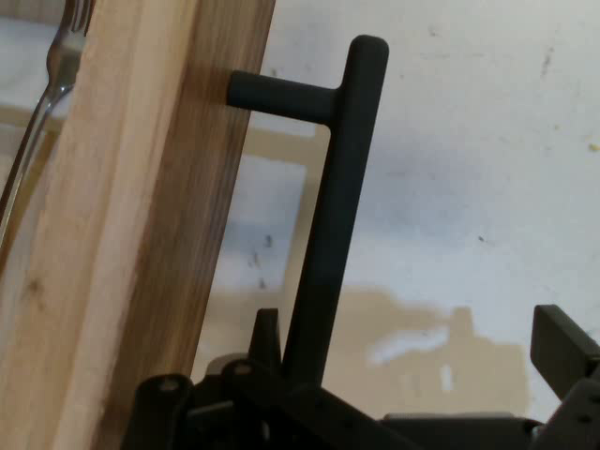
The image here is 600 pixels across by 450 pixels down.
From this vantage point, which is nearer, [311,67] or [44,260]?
[44,260]

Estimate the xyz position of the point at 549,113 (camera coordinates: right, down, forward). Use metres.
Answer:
(0.119, -0.053, 0.274)

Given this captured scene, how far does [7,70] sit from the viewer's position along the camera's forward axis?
0.294 meters

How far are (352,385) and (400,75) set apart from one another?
0.152m

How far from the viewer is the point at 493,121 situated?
0.903 ft

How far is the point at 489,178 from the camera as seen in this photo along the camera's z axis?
272mm

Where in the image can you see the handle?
(334,216)

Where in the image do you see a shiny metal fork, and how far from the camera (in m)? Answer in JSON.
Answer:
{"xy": [52, 93], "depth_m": 0.282}

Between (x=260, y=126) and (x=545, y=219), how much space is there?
0.143 meters

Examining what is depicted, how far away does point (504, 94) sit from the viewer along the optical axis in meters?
0.277

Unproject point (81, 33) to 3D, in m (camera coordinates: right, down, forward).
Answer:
(-0.109, -0.096, 0.286)

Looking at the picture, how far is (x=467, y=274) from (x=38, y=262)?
201 mm

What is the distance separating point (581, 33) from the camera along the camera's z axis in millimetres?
279

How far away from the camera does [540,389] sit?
25.7cm

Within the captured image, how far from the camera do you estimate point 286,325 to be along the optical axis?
10.54 inches

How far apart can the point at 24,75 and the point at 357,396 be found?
23.1 cm

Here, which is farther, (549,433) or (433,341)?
(433,341)

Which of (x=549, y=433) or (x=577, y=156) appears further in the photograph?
(x=577, y=156)

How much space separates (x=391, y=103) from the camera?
0.917ft
